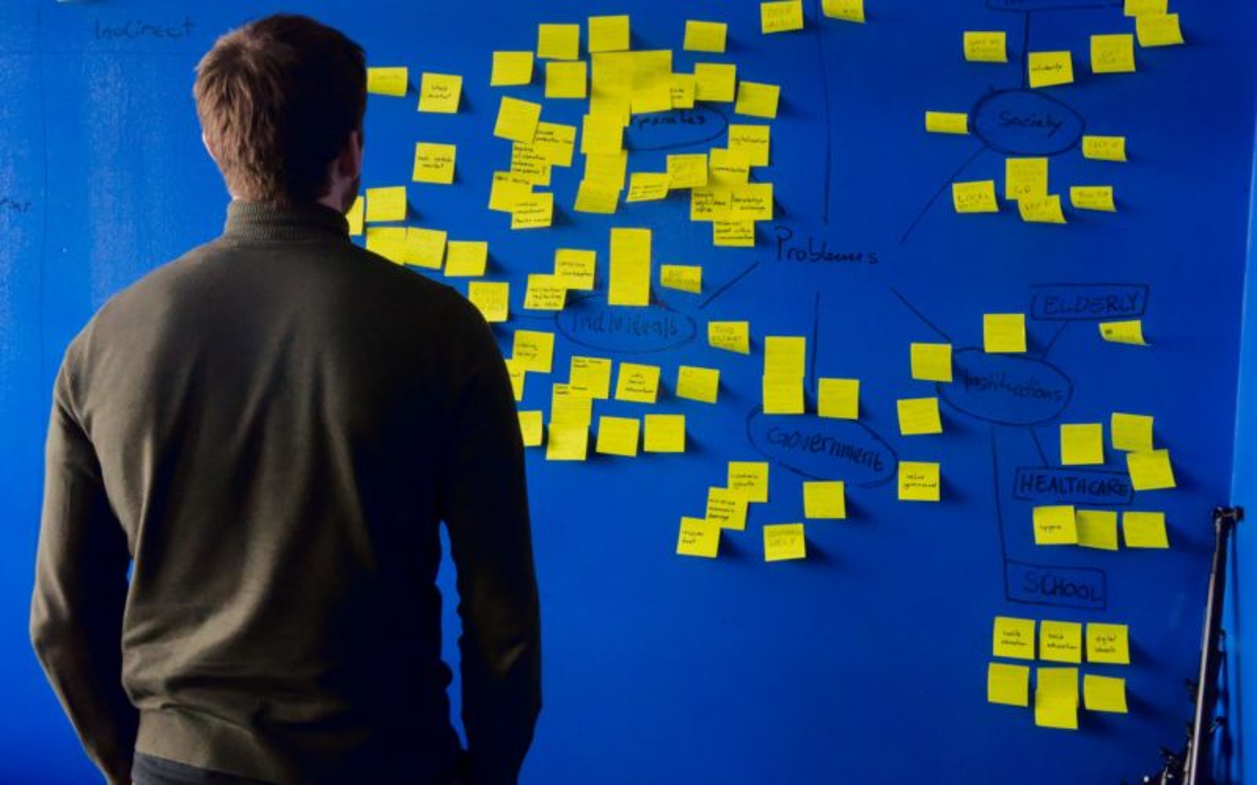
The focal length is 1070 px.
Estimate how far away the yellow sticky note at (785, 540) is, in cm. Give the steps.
Opposite edges: (762, 543), (806, 543)
True size: about 9.0 cm
Size in the image = 806 - 762 = 44 px
Distance from the camera = focal length * true size / size in the image = 1070 * 9.0 / 44 = 218.9 cm
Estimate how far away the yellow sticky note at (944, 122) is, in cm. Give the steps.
Opposite edges: (924, 121), (968, 123)
True size: about 8.5 cm
Size in the image = sqrt((968 - 924)^2 + (123 - 121)^2) = 44 px
Distance from the camera = focal length * true size / size in the image = 1070 * 8.5 / 44 = 206.7 cm
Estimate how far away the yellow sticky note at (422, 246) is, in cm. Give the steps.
Opposite edges: (404, 245), (445, 251)
True size: about 9.0 cm
Size in the image = sqrt((445 - 404)^2 + (251 - 245)^2) = 41 px
Distance from the camera = focal length * true size / size in the image = 1070 * 9.0 / 41 = 234.9 cm
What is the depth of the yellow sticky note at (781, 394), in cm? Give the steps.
Opposite edges: (762, 396), (804, 396)
True size: about 8.6 cm
Size in the image = 804 - 762 = 42 px
Distance from the camera = focal length * true size / size in the image = 1070 * 8.6 / 42 = 219.1 cm
